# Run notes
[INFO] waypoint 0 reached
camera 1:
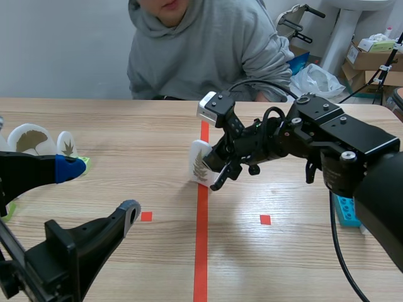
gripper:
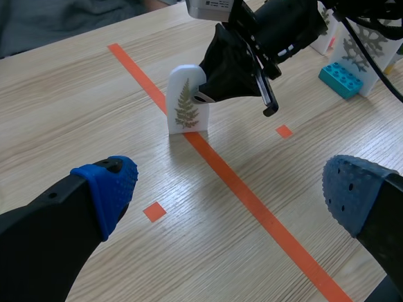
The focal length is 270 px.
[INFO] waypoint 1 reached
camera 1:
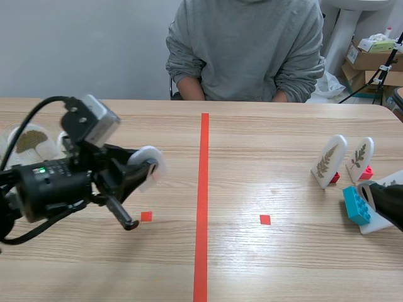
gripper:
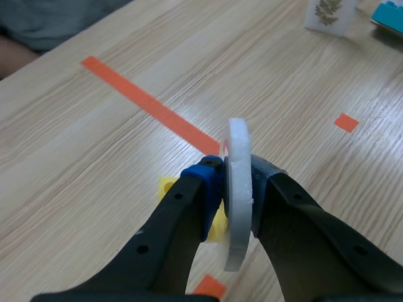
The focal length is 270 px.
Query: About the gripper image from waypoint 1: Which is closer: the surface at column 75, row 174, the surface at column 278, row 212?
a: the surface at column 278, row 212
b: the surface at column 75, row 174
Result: a
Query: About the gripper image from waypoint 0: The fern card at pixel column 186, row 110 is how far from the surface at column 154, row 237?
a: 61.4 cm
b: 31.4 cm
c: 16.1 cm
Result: c
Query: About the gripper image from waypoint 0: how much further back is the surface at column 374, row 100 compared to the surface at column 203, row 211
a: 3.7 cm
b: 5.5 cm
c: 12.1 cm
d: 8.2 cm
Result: c
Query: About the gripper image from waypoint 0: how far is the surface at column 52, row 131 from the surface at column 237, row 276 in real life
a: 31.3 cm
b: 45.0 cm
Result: a
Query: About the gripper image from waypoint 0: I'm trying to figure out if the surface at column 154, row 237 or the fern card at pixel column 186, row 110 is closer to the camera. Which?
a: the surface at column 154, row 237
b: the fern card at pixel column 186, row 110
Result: a
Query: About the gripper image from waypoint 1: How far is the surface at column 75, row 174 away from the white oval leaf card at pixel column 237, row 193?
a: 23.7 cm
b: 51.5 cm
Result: a
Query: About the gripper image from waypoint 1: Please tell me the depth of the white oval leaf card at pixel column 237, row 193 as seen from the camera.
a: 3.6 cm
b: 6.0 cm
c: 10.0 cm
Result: c
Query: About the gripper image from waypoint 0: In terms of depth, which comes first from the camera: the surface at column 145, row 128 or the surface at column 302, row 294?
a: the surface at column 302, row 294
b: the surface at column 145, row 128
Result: a
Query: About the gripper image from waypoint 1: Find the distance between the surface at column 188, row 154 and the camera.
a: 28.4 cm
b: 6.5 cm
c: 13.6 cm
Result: a
